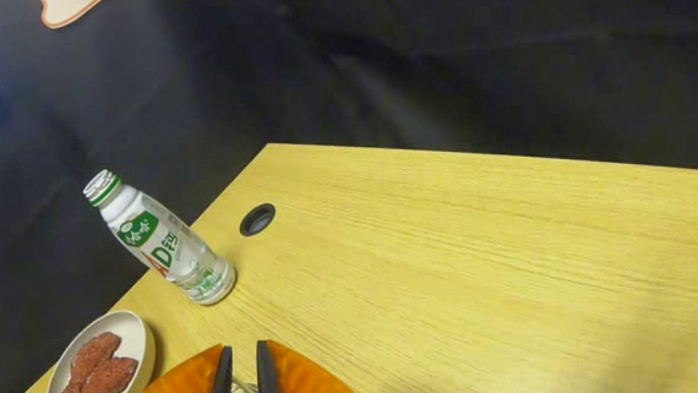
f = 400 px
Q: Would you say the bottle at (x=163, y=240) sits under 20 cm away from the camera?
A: No.
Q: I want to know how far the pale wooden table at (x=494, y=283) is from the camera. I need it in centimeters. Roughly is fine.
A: 26 cm.
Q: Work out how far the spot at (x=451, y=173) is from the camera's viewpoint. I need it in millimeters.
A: 376 mm.
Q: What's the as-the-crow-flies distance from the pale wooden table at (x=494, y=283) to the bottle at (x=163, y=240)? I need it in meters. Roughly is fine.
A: 0.29 m.
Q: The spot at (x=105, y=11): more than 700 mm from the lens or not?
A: No.
